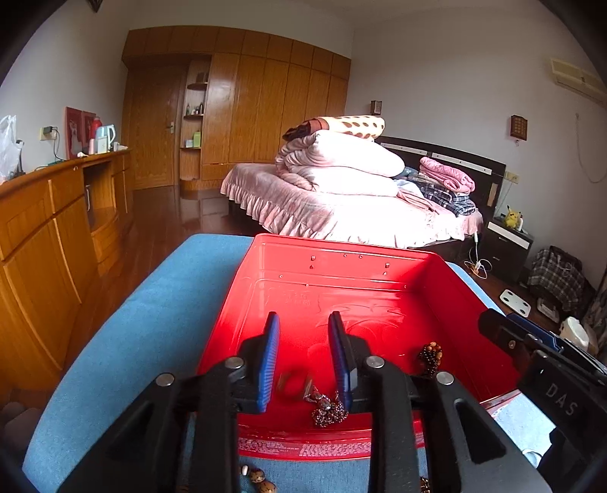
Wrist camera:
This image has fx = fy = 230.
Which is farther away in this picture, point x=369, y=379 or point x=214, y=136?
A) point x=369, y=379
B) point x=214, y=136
B)

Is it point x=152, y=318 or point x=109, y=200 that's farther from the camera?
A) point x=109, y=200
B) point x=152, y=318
A)

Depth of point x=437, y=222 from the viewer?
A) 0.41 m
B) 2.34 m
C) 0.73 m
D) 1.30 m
D)

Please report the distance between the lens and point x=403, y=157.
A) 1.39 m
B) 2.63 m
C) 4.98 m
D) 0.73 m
B)

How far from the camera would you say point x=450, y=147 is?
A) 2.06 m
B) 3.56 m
A)

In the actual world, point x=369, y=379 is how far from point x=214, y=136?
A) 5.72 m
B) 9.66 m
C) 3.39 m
C)

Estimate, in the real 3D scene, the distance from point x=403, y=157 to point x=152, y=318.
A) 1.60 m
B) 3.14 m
B)

